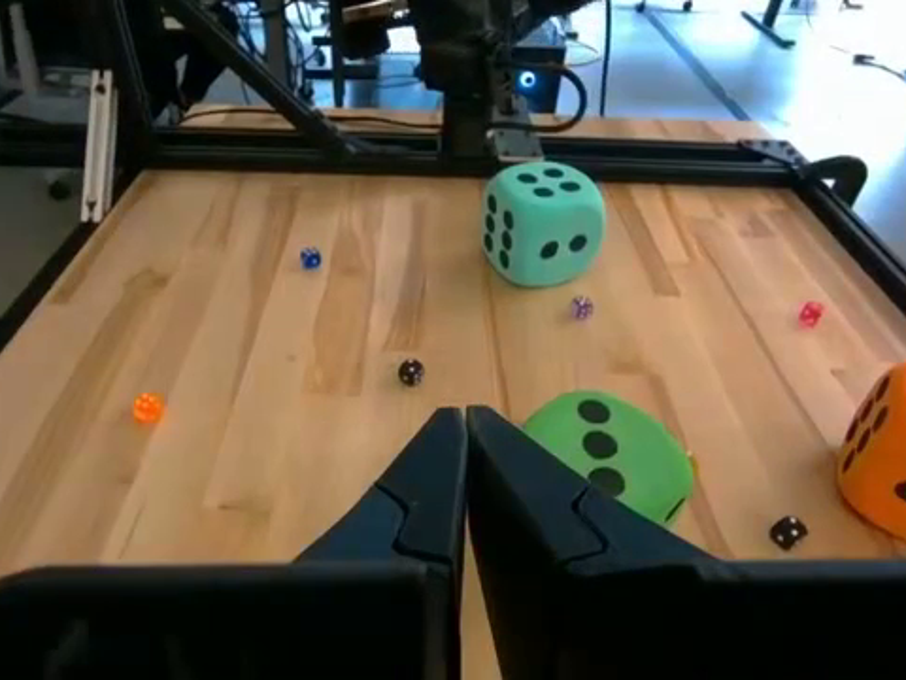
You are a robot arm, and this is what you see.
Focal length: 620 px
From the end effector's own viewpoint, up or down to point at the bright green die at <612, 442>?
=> down
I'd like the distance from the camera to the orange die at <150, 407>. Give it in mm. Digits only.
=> 410
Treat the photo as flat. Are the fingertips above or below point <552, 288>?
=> Below.
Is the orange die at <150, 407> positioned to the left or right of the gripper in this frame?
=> left
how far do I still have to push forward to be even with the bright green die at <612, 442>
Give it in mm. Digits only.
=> 173
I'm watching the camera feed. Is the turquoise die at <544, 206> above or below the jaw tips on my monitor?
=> Above.
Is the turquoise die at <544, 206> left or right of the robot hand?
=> right
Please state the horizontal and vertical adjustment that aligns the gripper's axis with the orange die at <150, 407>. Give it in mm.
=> left 190 and down 133
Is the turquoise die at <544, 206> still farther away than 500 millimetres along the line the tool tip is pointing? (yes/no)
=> No.
